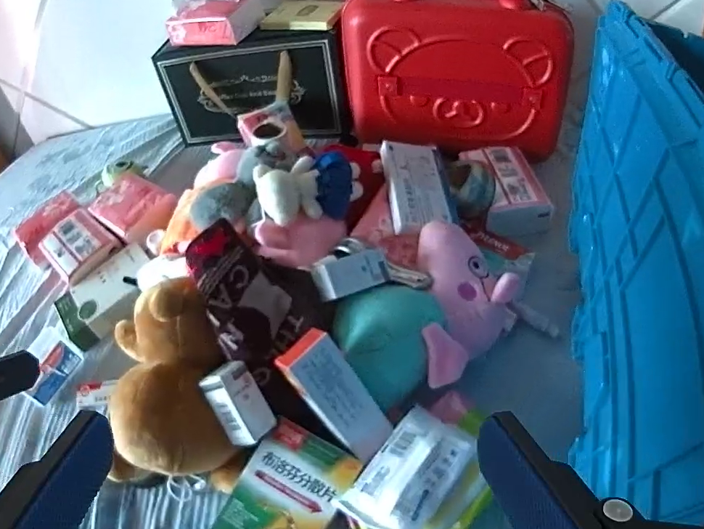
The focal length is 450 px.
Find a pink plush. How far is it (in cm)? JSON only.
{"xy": [306, 238], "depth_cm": 45.3}
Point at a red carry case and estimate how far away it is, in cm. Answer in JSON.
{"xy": [443, 65], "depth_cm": 47.5}
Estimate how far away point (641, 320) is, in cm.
19.7
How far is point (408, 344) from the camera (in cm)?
35.8
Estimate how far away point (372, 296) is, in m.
0.380
